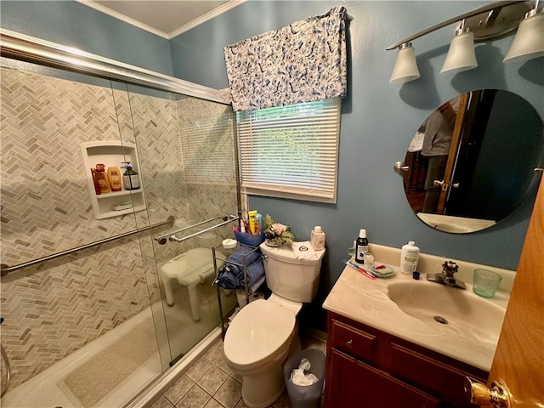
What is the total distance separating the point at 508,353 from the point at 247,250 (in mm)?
1355

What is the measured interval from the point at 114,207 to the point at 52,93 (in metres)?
0.84

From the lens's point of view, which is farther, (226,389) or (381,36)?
(226,389)

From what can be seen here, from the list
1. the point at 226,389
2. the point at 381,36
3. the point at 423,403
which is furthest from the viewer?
the point at 226,389

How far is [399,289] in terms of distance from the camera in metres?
1.10

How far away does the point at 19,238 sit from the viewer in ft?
4.30

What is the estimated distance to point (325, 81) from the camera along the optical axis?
1228mm

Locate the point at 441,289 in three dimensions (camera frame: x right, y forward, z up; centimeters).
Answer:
(84, 105, -43)

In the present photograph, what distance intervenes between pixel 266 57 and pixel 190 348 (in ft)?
7.02

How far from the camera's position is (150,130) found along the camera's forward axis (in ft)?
4.85

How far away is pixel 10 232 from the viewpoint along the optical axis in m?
1.27

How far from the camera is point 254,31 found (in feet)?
4.79

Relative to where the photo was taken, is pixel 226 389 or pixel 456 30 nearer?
pixel 456 30

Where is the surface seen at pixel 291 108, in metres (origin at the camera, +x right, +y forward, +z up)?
(0.13, 1.43, 0.65)

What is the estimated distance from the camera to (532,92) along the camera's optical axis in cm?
87

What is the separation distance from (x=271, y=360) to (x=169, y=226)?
3.53 feet

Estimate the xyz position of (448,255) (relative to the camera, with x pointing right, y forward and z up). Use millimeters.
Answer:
(939, 1124, -274)

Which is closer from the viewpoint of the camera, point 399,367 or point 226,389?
point 399,367

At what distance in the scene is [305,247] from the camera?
1451 mm

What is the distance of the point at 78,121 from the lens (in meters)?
1.50

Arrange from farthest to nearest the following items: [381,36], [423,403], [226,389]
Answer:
[226,389]
[381,36]
[423,403]

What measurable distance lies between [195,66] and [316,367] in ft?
7.94

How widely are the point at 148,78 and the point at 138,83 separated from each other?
2.6 inches
